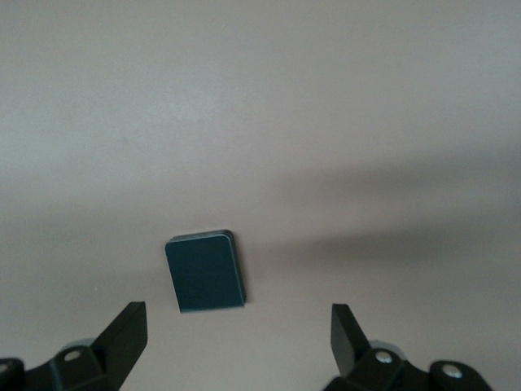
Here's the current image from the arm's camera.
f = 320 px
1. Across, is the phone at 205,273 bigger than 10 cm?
no
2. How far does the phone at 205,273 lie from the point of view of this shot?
Somewhere near 32.8 cm.
